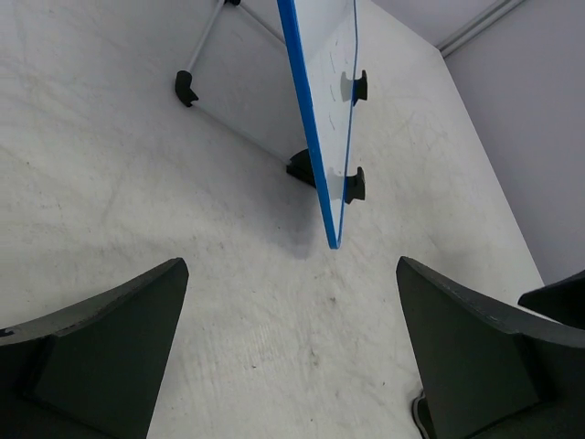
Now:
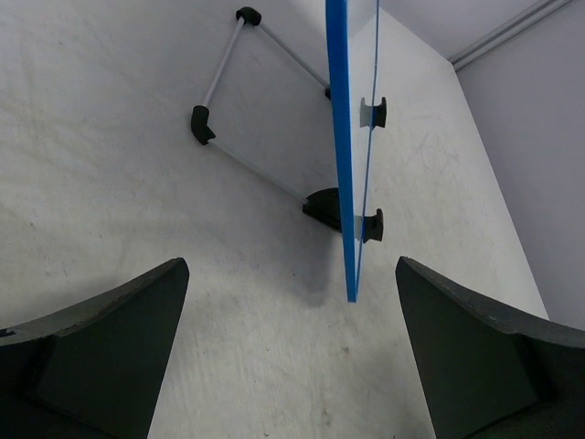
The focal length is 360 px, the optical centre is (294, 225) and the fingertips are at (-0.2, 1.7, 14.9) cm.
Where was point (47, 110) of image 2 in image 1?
[39, 67]
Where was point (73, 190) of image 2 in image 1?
[65, 137]
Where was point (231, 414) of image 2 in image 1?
[218, 344]
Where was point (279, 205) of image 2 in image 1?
[262, 164]
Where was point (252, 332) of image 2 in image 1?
[238, 274]
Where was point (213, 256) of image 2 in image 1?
[199, 204]
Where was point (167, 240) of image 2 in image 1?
[154, 186]
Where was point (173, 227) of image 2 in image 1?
[159, 175]
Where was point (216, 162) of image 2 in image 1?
[200, 122]
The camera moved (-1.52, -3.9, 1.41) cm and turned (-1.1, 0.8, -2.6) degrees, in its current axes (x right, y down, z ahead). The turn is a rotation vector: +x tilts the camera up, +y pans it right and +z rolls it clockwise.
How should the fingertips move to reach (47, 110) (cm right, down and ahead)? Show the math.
Same point in image 1: (39, 67)
Lens distortion: small
With the camera's turn undone = (39, 67) rotated by (1.1, -0.8, 2.6) degrees = (37, 45)
Shift in y = 45 - 110 = -65 px
Pixels from centre = 45 - 225 = -180 px
Depth = (focal length * move down - pixels from centre * move ahead) / shift = (360 * (-3.9) - (-180) * 1.41) / (-65) = (-1404 - (-253.8)) / (-65) = -1150.2 / (-65) = 17.7 cm
Right of the camera ≈ -12.4 cm
Down from the camera ≈ -5.7 cm
Offset = (right, down, depth) - fingertips = (-12.4, -5.7, 17.7) - (-0.2, 1.7, 14.9) = (-12.2, -7.4, 2.8) cm
Between the fingers? no
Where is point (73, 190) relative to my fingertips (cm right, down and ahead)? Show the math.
Same point in image 1: (65, 137)
Lens distortion: small
With the camera's turn undone = (65, 137) rotated by (1.1, -0.8, 2.6) degrees = (61, 118)
Shift in y = 118 - 190 = -72 px
Pixels from centre = 118 - 225 = -107 px
Depth = (focal length * move down - pixels from centre * move ahead) / shift = (360 * (-3.9) - (-107) * 1.41) / (-72) = (-1404 - (-150.87)) / (-72) = -1253.13 / (-72) = 17.4 cm
Right of the camera = (x - centre x) * depth / focal length = (73 - 294) * 17.4 / 360 = -10.7 cm
Down from the camera = (y - centre y) * depth / focal length = (190 - 225) * 17.4 / 360 = -1.7 cm
Offset = (right, down, depth) - fingertips = (-10.7, -1.7, 17.4) - (-0.2, 1.7, 14.9) = (-10.5, -3.4, 2.5) cm
Between the fingers? no
